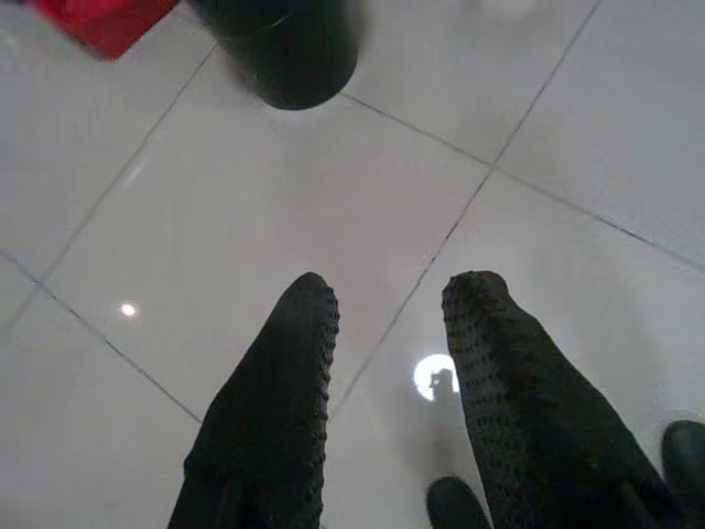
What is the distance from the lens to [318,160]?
0.788m

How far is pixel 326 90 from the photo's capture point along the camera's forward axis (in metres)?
0.791

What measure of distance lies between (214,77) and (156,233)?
318 mm

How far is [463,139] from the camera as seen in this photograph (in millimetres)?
725

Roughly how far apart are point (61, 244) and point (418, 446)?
73.7 centimetres

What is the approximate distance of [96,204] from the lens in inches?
33.04

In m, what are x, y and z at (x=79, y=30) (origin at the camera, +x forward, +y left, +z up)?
(0.833, 0.523, 0.439)

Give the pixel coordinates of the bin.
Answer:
[290,46]

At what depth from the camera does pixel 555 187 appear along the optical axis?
66.9 centimetres

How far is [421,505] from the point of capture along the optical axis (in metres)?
0.594

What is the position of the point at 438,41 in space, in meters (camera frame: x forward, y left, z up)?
(0.798, -0.145, 0.399)

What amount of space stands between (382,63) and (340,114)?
0.405 ft

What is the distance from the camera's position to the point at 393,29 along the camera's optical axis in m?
0.825

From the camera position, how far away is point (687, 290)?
601 millimetres

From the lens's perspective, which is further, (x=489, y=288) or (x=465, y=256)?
(x=465, y=256)

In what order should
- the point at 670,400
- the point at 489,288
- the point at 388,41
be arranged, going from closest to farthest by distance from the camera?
the point at 489,288 < the point at 670,400 < the point at 388,41

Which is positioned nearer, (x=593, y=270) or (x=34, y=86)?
(x=593, y=270)

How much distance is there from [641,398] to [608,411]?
622mm
